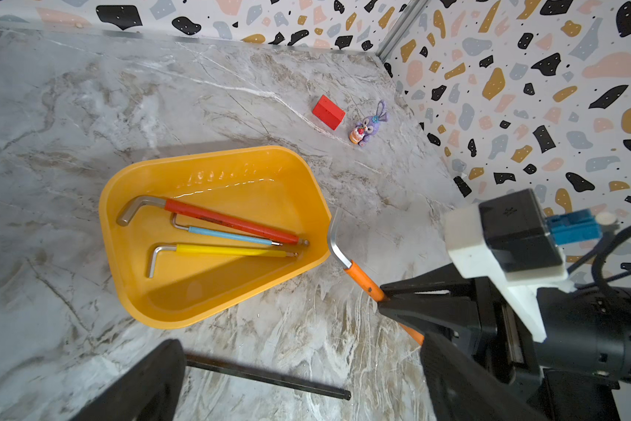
What's the remaining forward stroke to the red block at pixel (325,110)? -> Roughly 44.6 centimeters ahead of the tips.
Do you need to move left to be aligned with the red block at pixel (325,110)? -> no
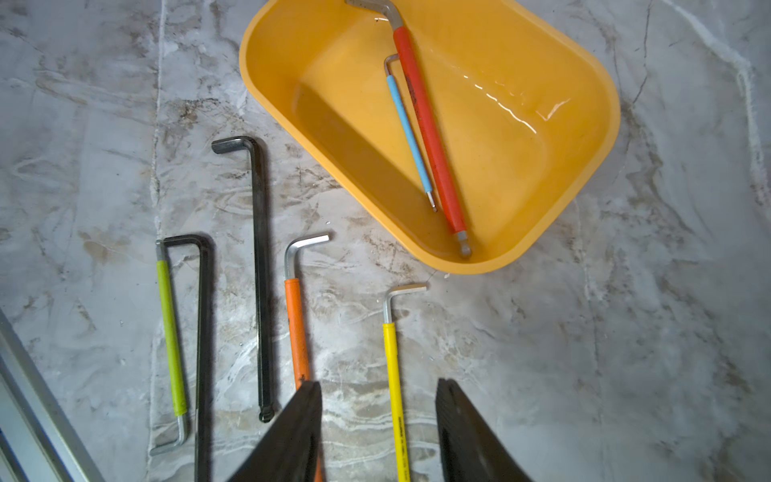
What's the remaining forward stroke to the hex key at pixel (237,143)? -> Roughly 19.5 centimeters ahead of the tips.
Do you need to move left to be aligned with the hex key at pixel (237,143)? -> yes
